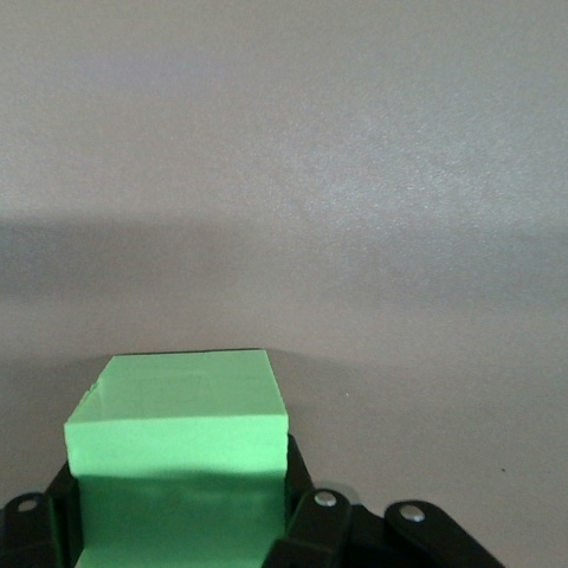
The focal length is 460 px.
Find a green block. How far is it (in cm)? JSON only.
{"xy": [175, 437], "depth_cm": 12.5}
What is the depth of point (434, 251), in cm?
17.9
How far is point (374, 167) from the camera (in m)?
0.174
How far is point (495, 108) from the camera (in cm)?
17.0
